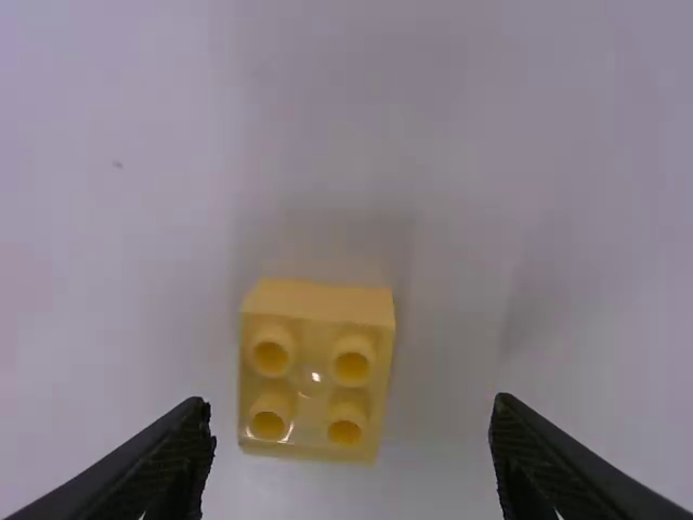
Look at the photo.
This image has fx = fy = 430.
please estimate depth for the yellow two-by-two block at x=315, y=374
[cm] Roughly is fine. About 9 cm
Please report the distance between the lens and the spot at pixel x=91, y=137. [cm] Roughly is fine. About 10 cm
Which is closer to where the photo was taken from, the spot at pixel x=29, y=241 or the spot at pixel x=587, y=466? The spot at pixel x=587, y=466
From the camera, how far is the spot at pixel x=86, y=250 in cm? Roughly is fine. About 10 cm
